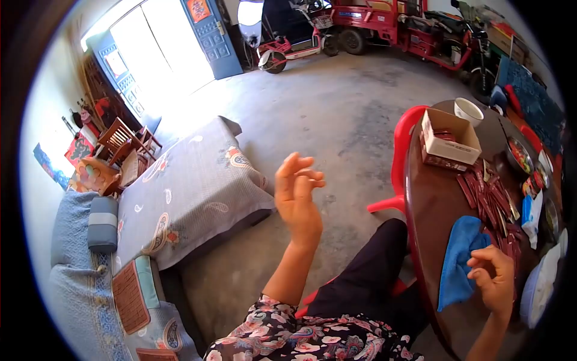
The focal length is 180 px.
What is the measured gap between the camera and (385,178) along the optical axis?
108.6 centimetres

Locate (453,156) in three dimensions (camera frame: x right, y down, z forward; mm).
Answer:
(431, -73, 360)

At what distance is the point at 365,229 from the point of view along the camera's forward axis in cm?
92.2

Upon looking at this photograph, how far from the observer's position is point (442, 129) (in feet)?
1.360

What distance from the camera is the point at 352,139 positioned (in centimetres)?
132.5

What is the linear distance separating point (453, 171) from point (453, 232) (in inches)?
7.38

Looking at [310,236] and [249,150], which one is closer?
[310,236]

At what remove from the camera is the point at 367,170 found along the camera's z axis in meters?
1.147

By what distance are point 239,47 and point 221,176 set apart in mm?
2455

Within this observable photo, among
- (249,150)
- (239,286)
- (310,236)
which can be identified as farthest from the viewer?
(249,150)

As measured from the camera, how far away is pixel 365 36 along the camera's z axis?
181.4 centimetres

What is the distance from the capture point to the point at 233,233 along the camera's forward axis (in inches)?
45.83

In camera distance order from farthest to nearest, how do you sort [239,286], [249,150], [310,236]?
[249,150], [239,286], [310,236]

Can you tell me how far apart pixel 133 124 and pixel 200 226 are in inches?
84.99

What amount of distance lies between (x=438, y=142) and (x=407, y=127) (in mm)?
230

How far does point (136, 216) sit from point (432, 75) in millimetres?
3533

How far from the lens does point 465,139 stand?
0.383 m

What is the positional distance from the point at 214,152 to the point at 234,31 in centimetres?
218.6

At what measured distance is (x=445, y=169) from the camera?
402 millimetres

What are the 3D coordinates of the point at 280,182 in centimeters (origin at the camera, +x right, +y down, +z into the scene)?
(-2.2, 0.0, 25.9)

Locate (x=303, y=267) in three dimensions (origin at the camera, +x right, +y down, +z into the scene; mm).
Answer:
(13, 143, 290)

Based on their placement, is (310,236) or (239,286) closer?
(310,236)
